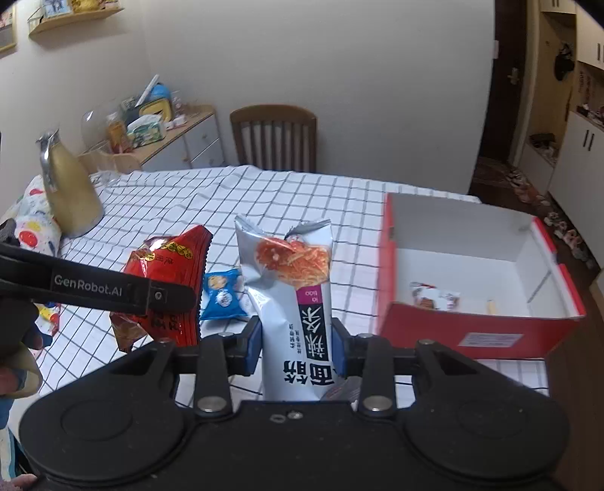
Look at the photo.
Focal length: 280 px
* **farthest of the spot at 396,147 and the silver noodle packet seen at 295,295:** the spot at 396,147
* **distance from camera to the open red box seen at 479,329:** 0.243 m
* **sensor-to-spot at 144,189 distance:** 0.678 m
